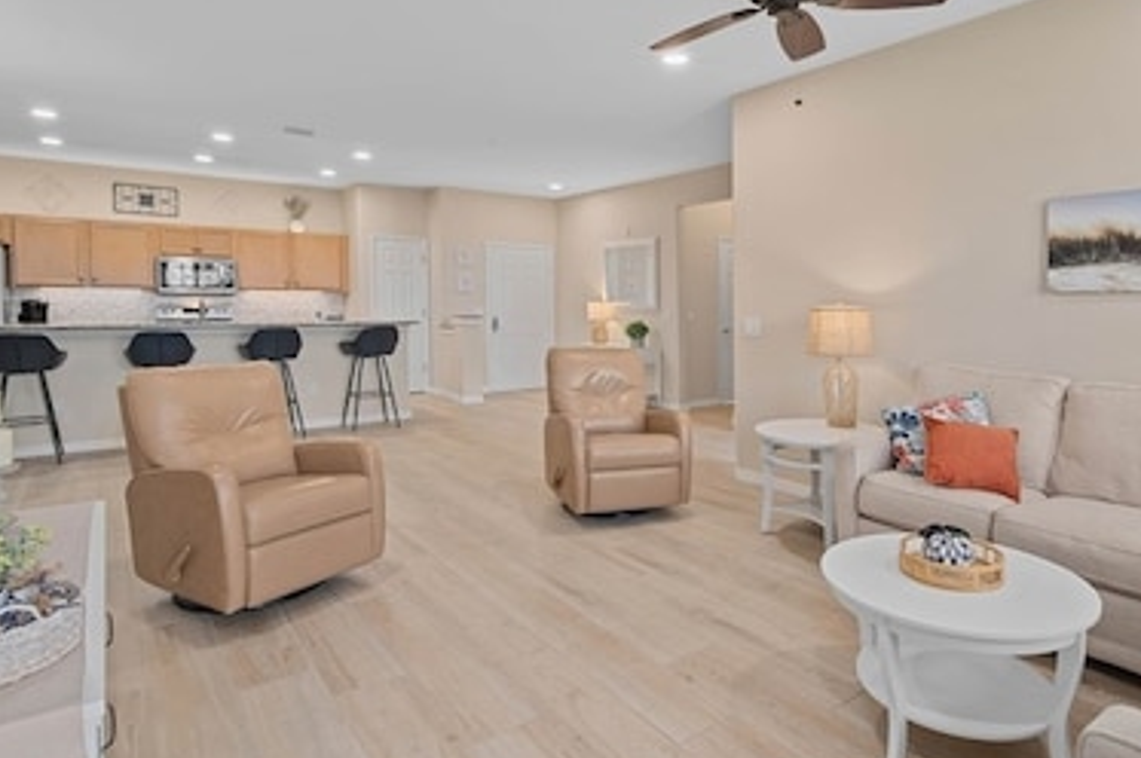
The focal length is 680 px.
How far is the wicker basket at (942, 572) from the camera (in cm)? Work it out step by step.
Edges: (899, 560), (1004, 570)
True span ≈ 29.9 cm
Span in the image = √((1004 − 899)² + (570 − 560)²) = 105 px
Depth = focal length × true span ÷ span in the image = 680 × 29.9 ÷ 105 = 193.6 cm
